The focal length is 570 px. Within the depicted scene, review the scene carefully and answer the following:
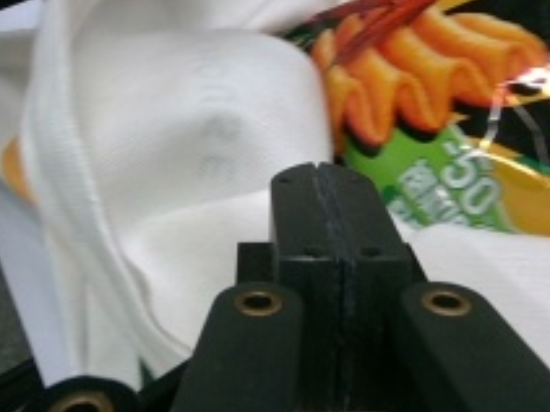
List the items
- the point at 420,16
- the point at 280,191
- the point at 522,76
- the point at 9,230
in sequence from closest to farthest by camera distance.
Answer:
1. the point at 280,191
2. the point at 522,76
3. the point at 420,16
4. the point at 9,230

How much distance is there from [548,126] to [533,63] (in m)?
0.02

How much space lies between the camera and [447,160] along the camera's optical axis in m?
0.15

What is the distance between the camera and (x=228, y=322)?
6.8 cm

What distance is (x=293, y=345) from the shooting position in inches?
2.52

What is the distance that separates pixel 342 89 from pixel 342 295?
0.11 meters

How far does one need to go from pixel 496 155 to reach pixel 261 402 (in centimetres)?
11.4

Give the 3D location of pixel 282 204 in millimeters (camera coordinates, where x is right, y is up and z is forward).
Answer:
(1, 0, 96)

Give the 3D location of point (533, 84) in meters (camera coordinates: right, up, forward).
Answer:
(0.067, 0.032, 0.147)

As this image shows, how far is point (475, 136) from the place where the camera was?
0.15m

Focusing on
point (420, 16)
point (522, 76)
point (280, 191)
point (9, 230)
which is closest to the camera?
point (280, 191)

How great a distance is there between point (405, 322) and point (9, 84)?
258mm

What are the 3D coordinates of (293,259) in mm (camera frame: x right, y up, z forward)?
(3, -7, 80)

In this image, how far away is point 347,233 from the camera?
87mm

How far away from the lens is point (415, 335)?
6.8 centimetres

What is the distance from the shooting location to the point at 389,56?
171 millimetres

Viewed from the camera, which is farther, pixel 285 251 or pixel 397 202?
pixel 397 202

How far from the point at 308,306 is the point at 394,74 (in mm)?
106

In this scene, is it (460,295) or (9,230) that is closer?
(460,295)

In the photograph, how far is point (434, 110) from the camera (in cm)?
15.7

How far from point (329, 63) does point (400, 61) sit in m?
0.03

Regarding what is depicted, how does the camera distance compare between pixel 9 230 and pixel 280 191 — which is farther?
pixel 9 230

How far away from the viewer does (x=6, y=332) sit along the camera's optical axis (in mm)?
946
